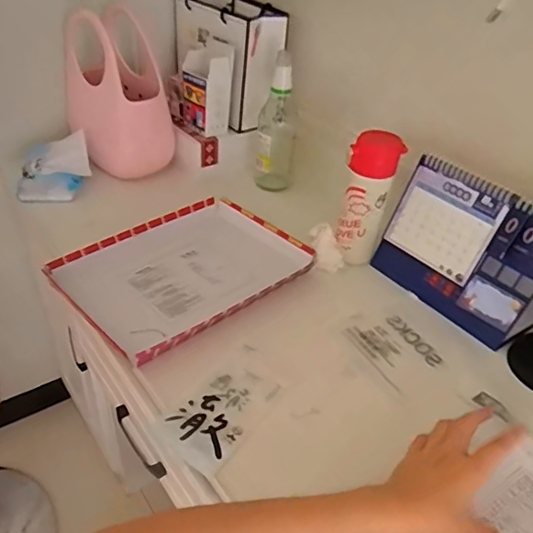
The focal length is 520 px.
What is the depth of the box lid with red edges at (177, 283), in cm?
78.8
